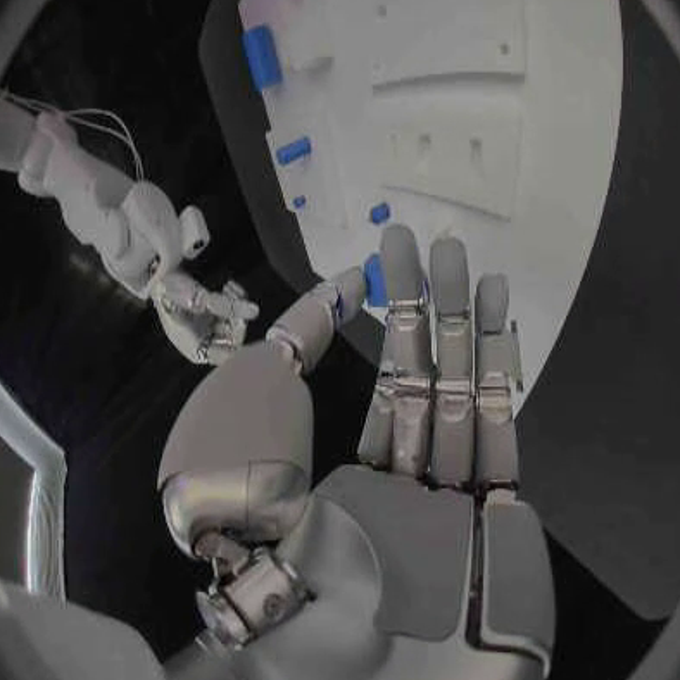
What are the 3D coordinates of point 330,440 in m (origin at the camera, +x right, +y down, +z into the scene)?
(-0.030, 0.244, 0.692)

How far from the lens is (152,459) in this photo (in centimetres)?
76.3

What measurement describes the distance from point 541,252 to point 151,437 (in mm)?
1271

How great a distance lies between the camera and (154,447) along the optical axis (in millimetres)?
793

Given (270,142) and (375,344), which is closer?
(270,142)

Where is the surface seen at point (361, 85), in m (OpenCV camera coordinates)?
(0.016, -0.163, 0.147)

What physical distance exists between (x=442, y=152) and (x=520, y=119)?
0.176 ft

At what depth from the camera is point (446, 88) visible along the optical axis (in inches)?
4.07

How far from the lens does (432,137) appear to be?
0.12 metres

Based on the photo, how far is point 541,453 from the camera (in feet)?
0.60

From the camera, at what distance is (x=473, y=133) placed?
0.333ft

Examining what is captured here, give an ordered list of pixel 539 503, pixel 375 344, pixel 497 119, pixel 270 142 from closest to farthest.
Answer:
pixel 497 119 < pixel 539 503 < pixel 270 142 < pixel 375 344

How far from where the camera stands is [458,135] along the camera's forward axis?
110 mm

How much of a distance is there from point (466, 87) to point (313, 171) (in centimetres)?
19.4

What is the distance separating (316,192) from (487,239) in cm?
20.5

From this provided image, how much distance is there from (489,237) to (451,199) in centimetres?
3.5

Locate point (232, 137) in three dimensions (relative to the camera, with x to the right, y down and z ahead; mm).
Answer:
(-272, -401, 470)

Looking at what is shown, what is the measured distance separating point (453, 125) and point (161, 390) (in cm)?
131.4

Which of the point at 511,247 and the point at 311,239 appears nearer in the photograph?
the point at 511,247

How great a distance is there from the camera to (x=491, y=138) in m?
0.10

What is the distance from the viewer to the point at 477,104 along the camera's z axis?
0.10 m

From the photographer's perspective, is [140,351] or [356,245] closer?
[356,245]

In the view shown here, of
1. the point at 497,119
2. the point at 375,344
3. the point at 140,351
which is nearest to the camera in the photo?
the point at 497,119
